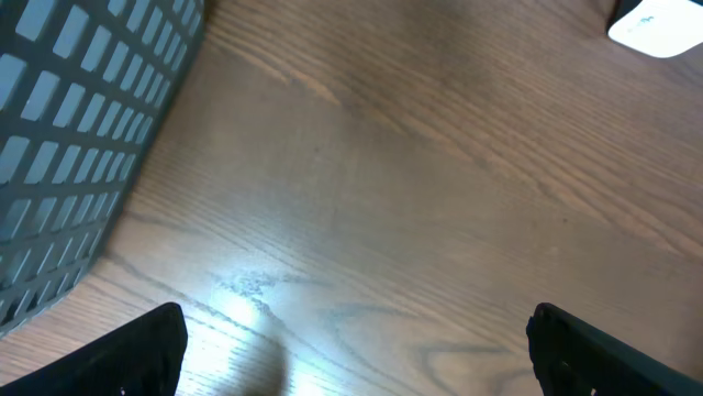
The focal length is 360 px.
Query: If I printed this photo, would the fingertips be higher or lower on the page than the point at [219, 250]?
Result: lower
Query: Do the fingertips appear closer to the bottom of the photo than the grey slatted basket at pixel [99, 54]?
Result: yes
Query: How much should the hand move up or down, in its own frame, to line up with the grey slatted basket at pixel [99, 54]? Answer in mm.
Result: up 57 mm
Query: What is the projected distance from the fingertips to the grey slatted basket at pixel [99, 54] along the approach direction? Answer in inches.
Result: 6.2 in
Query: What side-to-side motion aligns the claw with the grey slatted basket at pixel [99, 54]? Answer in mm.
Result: left 153 mm
